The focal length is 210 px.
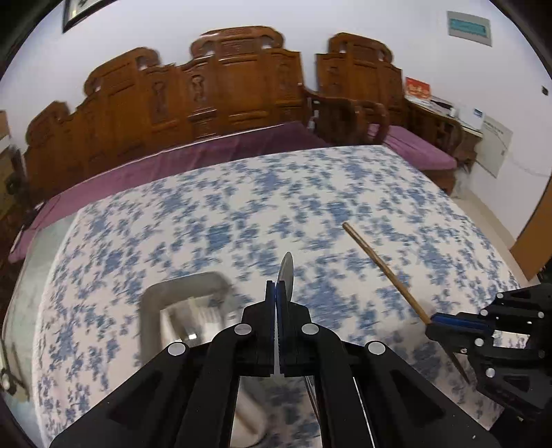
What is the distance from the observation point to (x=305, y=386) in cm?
19.4

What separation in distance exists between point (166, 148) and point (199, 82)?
41.3 cm

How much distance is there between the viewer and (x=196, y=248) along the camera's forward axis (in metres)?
0.34

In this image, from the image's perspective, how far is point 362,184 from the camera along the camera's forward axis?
1.518ft

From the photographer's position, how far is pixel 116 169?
0.89 meters

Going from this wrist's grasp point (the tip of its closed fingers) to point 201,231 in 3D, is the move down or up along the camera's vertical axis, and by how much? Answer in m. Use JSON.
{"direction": "up", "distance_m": 0.040}

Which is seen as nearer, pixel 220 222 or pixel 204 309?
pixel 204 309

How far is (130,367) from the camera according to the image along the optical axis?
19.6 cm

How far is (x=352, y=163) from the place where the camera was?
21.13 inches

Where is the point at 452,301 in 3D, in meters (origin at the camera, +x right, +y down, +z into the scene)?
(0.287, 0.108, 0.243)

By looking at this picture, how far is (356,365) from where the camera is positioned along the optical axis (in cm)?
6.7

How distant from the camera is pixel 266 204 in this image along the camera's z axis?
1.370 feet

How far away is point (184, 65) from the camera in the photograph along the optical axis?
791 millimetres

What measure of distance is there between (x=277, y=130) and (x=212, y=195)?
74.1 cm

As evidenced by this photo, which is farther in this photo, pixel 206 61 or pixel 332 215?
pixel 206 61

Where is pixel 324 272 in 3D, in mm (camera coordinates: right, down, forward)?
(71, 56, 303)

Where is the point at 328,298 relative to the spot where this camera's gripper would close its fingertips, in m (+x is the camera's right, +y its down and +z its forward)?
(0.073, 0.052, 0.143)

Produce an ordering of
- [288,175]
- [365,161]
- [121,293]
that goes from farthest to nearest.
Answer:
[365,161] > [288,175] > [121,293]

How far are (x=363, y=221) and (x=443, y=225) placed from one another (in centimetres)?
20.5

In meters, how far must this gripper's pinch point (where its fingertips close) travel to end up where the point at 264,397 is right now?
0.16

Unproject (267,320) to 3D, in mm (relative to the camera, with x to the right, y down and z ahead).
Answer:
(-4, 39, 90)

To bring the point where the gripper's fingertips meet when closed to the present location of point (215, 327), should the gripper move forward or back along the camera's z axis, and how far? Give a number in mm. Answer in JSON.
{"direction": "forward", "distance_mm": 102}

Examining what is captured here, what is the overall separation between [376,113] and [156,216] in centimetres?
83.5

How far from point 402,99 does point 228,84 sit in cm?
120.9

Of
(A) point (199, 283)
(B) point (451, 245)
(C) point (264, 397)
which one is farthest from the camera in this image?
(B) point (451, 245)

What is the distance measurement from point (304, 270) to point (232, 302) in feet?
0.37
